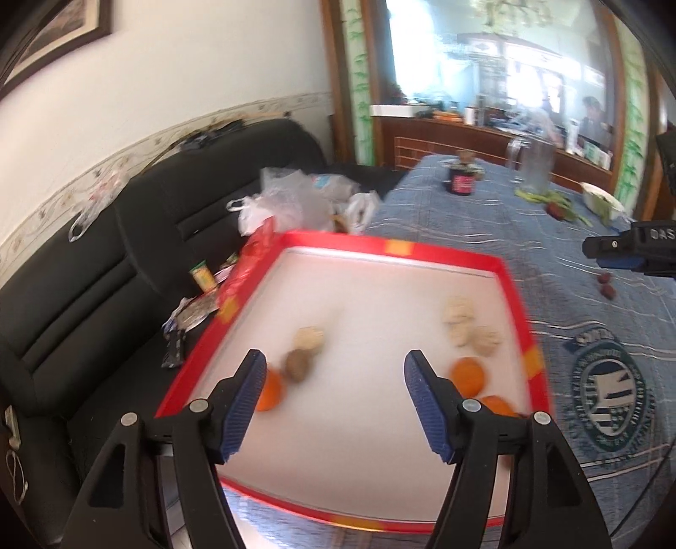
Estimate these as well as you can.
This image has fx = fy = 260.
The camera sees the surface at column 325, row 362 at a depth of 0.194 m.
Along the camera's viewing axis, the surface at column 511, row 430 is 0.060 m out.
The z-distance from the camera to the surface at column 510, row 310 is 0.216 m.
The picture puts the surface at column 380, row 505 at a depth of 0.112 m.
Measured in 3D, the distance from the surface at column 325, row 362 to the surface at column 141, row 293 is 0.798 m.
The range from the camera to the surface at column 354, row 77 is 1.152 m.
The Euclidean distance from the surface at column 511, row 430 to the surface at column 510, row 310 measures 0.197 m.
